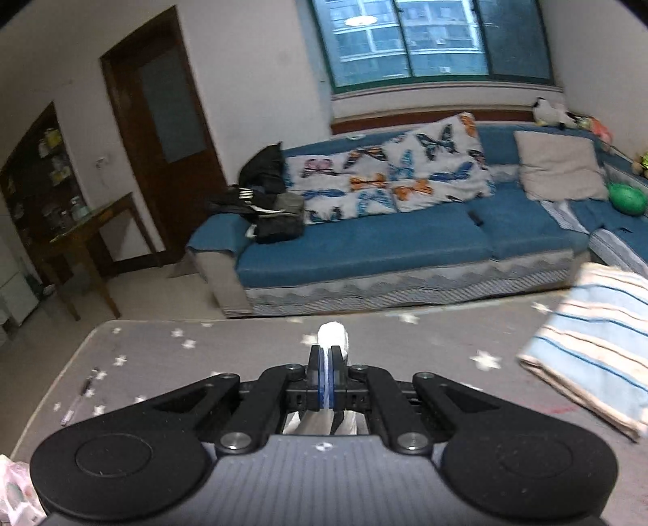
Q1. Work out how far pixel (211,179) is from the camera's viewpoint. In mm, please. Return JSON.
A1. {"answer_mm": 2206}

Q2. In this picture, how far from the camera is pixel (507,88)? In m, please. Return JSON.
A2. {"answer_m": 1.719}

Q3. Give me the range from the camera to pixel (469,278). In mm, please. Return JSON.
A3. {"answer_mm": 1185}

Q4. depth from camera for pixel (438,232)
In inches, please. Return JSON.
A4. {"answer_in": 49.8}

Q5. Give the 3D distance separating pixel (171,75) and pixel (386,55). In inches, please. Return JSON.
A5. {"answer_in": 71.3}

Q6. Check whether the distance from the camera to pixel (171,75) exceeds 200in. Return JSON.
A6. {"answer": false}

